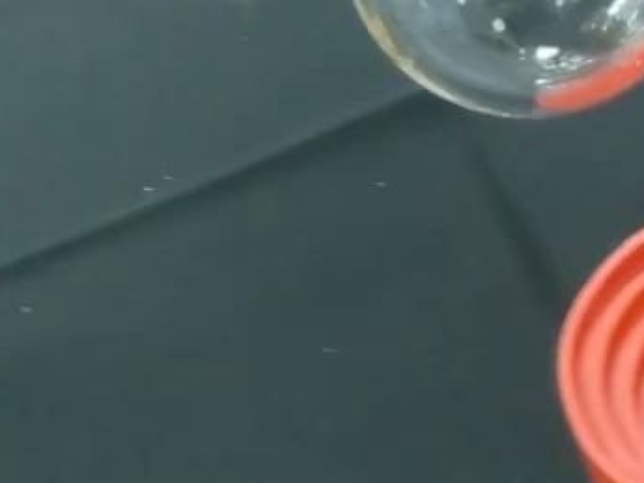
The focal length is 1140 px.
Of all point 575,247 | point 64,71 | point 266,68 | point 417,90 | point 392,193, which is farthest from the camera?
point 64,71

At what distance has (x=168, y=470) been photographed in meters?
0.313

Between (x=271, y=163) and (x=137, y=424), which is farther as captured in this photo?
(x=271, y=163)

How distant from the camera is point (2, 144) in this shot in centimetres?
53.1

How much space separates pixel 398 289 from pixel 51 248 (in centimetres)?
15.8

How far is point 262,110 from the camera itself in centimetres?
46.7

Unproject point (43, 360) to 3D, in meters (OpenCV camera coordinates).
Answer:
(-0.090, 0.039, 0.378)

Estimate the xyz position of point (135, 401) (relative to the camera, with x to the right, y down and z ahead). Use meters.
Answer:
(-0.055, 0.048, 0.342)

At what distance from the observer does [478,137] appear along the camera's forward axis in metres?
0.392

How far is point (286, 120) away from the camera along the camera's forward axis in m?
0.452

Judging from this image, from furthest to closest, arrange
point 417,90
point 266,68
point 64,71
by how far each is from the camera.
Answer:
point 64,71 > point 266,68 > point 417,90

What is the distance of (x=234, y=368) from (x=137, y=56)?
261 mm

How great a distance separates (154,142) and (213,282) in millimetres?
118

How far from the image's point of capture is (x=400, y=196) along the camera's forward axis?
380 mm

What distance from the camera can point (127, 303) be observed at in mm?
387

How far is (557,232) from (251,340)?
0.098 m

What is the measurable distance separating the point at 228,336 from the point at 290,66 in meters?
0.175

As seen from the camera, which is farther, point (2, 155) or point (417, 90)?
point (2, 155)

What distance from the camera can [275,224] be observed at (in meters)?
0.394

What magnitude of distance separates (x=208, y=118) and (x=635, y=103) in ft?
0.601

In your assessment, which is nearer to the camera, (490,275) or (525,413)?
(525,413)

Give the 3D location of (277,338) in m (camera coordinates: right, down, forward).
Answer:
(-0.013, 0.029, 0.343)

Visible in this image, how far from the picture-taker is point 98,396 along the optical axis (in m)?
0.351
